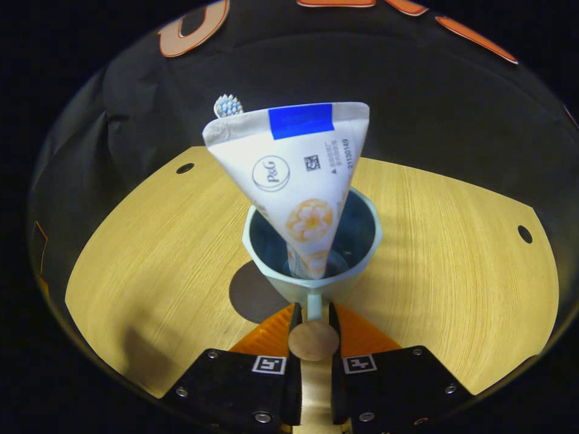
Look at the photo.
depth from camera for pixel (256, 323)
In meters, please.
Maybe 0.182m.
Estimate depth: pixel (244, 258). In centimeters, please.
Roughly 24.6cm.
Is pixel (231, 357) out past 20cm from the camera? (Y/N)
N
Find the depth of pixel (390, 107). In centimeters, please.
24.3cm or so.
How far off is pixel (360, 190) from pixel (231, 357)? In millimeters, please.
About 310mm apart.
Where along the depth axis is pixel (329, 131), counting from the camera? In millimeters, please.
Around 64mm.
